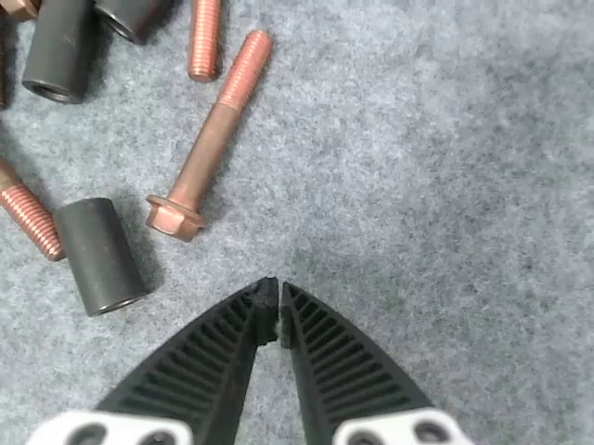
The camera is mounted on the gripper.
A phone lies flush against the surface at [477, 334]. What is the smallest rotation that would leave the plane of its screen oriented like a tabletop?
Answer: 0°
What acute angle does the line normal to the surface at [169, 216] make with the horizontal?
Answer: 84°
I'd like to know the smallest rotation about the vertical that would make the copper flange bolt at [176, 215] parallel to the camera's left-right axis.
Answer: 72°
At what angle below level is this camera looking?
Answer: 83°
